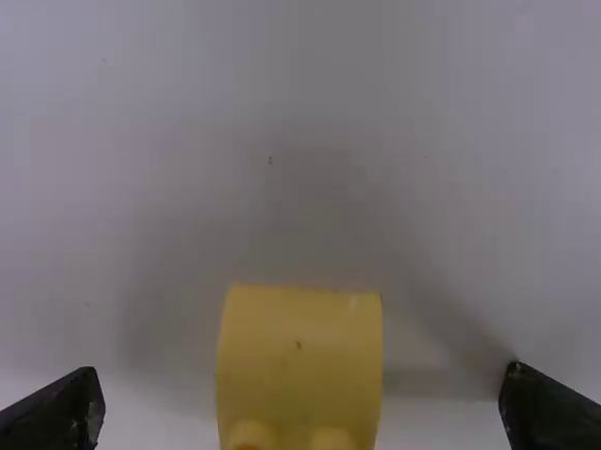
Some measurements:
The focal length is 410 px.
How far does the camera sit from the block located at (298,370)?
about 76 mm
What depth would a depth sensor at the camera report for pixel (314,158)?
about 74 mm
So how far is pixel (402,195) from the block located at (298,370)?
about 38 mm
